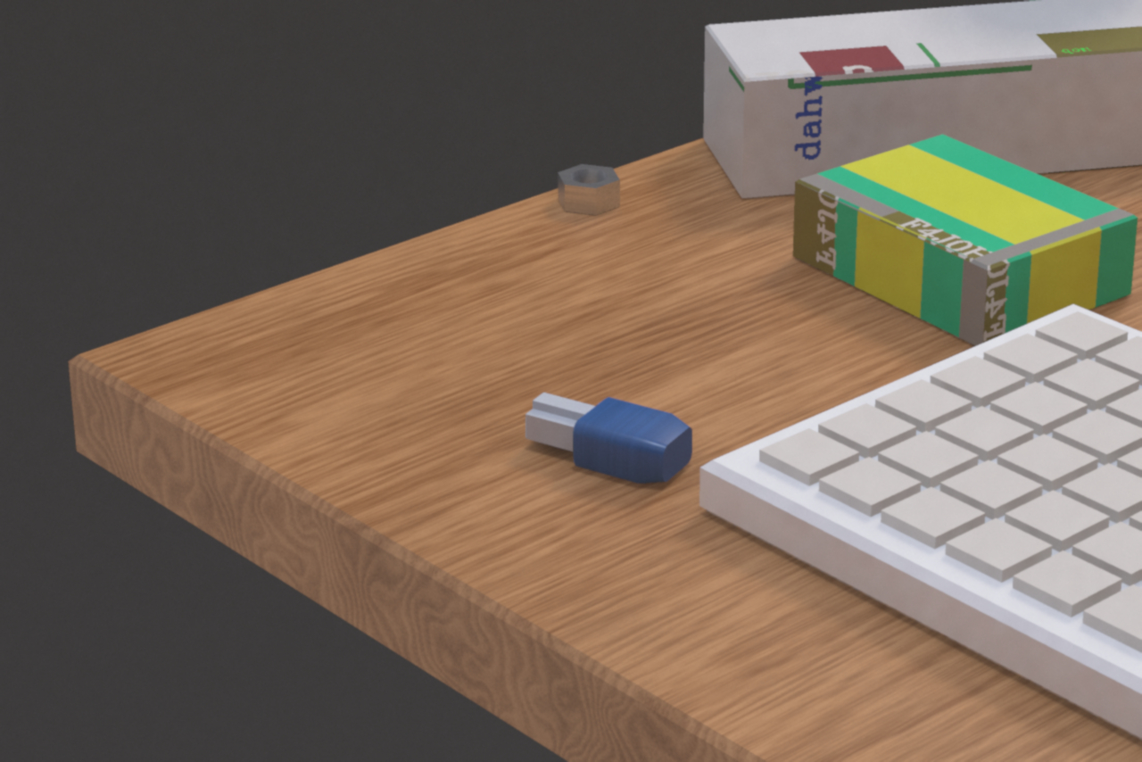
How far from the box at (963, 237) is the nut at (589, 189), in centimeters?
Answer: 12.1 cm
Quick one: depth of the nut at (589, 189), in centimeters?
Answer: 82.5 cm
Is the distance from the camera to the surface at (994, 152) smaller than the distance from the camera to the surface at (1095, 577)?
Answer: no
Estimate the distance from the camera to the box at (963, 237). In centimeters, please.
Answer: 75.4 cm
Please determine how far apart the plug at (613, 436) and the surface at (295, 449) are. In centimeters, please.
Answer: 7.9 cm
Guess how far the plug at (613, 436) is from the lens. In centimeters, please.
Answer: 68.3 cm
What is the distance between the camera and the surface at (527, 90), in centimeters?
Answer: 129.5 cm
